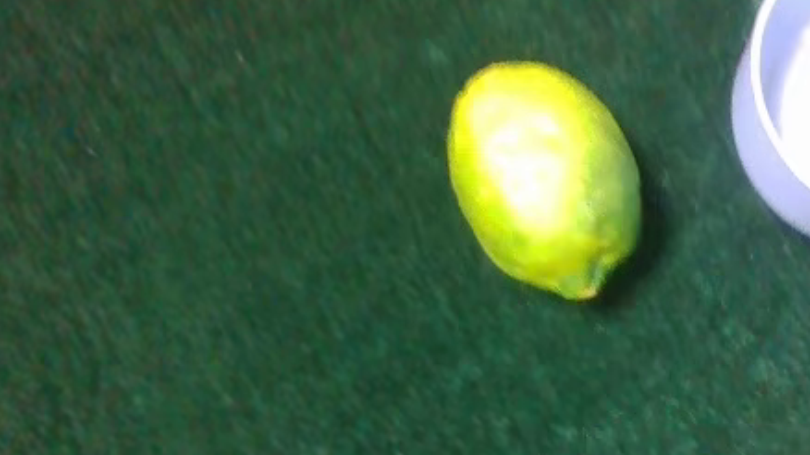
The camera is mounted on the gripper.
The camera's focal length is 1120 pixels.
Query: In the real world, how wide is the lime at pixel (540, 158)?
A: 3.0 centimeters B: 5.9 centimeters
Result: B
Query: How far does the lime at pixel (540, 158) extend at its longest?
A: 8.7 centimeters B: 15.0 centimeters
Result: A
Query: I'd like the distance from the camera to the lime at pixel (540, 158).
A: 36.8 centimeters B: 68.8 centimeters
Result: A
